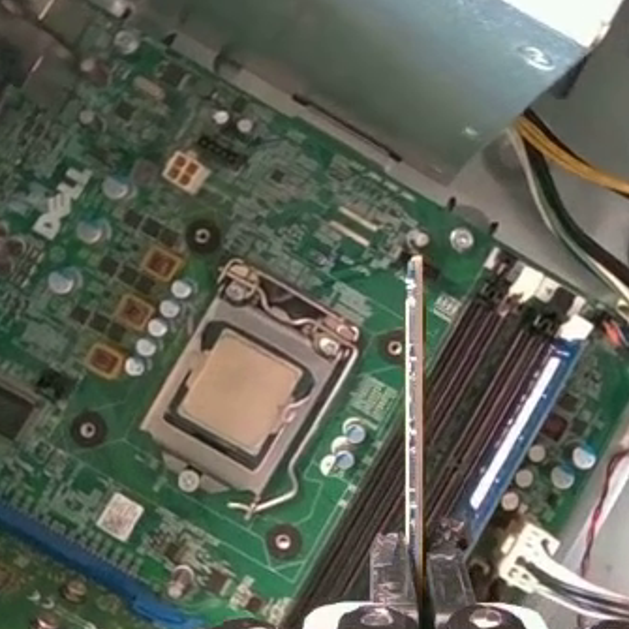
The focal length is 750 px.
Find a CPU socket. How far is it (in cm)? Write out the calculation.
Location: (258, 374)
Opposite edges: (203, 473), (300, 293)
Span in pixels = √((300 − 203)² + (473 − 293)²) = 204 px
Actual span ≈ 6.7 cm
Distance = focal length × actual span ÷ span in pixels = 750 × 6.7 ÷ 204 = 24.6 cm
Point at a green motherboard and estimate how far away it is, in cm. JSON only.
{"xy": [145, 380], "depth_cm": 24.9}
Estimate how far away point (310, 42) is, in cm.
19.4
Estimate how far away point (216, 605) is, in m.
0.248
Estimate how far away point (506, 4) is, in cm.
11.6
